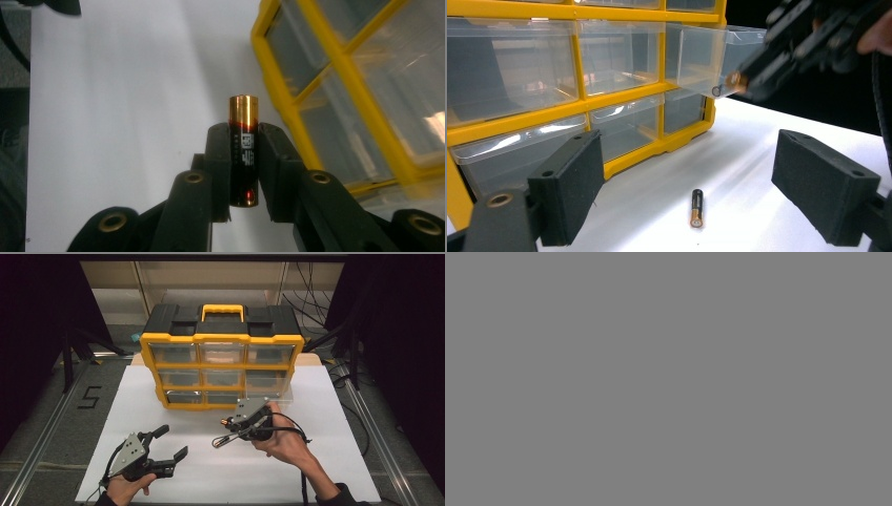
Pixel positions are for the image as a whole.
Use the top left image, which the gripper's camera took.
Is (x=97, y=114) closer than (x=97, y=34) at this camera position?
Yes

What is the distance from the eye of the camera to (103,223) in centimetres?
5.4

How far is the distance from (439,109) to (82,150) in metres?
0.30

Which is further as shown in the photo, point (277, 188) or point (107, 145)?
point (107, 145)

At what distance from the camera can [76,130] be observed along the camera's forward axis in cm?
23.6

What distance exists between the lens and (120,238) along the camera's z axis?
5.0 cm

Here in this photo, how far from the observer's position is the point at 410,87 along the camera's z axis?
17.5 cm

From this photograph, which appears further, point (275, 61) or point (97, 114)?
point (275, 61)

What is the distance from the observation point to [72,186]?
214mm

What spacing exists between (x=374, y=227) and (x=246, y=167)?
0.05 meters

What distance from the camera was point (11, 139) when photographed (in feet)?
0.96

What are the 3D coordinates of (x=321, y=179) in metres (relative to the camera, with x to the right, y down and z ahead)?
(0.030, 0.016, 0.070)

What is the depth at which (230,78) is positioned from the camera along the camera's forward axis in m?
0.32

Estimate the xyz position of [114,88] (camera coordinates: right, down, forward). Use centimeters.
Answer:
(-12.6, -4.4, 26.7)

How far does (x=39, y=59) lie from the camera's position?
0.850 feet

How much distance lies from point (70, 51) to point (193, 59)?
0.494ft
